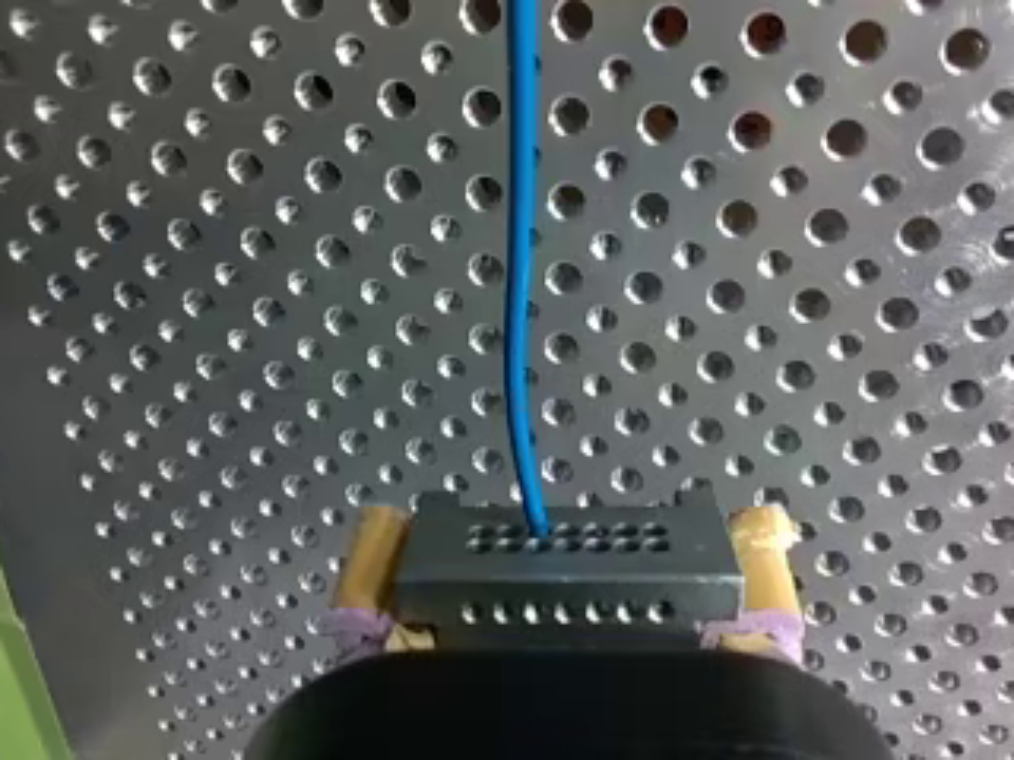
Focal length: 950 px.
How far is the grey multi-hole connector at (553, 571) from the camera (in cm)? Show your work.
Physical size ≈ 4.1 cm
Edges: (400, 573), (736, 569)
Size in the image = sqrt((736 - 400)^2 + (573 - 569)^2) = 336 px
Distance = focal length * physical size / size in the image = 950 * 4.1 / 336 = 11.6 cm
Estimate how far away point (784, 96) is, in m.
0.20
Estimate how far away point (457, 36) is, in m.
0.21
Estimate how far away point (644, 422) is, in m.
0.26
